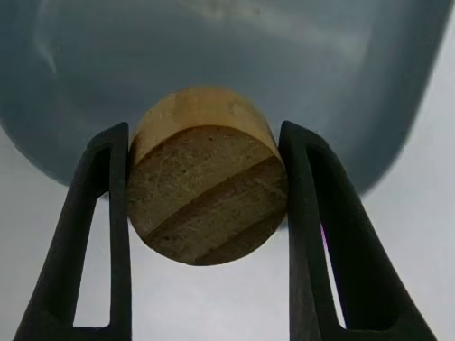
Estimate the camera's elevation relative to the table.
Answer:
20.3 centimetres
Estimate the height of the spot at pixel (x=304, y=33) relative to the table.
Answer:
0.0 centimetres
